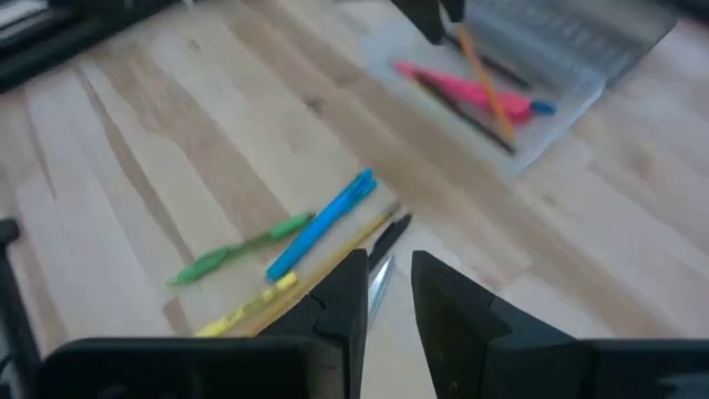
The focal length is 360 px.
What depth would a depth sensor at the camera report for the point at <407, 34>?
[1] 0.43 m
[2] 0.21 m
[1]
What's the z-distance of the point at <242, 48> from the camera?
[1] 0.24 m
[2] 0.45 m
[2]
Estimate the camera's range to the point at <101, 153>.
[1] 0.77 m
[2] 0.28 m
[3] 0.39 m
[4] 0.55 m
[3]
Depth estimate for the point at <301, 58>, please.
[1] 0.79 m
[2] 0.43 m
[2]
What distance is the point at <336, 73> from the camera at?
[1] 0.09 m
[2] 0.19 m
[3] 0.42 m
[3]
how far is the point at <407, 34> from the point at <506, 33> in real life
[1] 0.22 m
[2] 0.11 m
[3] 0.40 m
[4] 0.06 m
[2]
Where along the depth axis is the point at <248, 94>, counting from the camera?
[1] 0.29 m
[2] 0.41 m
[3] 0.21 m
[4] 0.58 m
[2]
how far apart the point at <242, 48> and the point at <301, 58>
[1] 0.08 m
[2] 0.16 m
[1]
